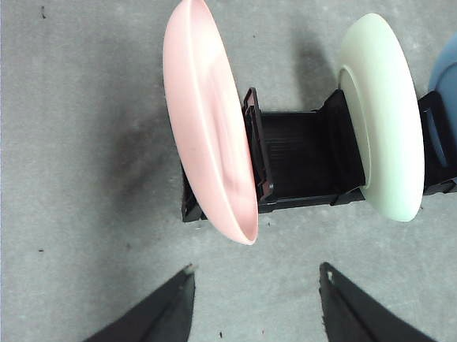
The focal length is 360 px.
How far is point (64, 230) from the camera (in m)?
0.330
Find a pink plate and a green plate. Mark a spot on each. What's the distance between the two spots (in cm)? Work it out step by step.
Pink plate: at (209, 135), depth ≈ 20.8 cm
Green plate: at (383, 118), depth ≈ 28.1 cm
Gap across the image ≈ 12.8 cm
Depth gap = 28.1 - 20.8 = 7.3 cm
Distance = √(gap across the image² + depth gap²) = √(12.8² + 7.3²) = 14.7 cm
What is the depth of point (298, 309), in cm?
38.0
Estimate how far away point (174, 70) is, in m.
0.213
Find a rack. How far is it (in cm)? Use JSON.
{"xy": [297, 157], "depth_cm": 42.3}
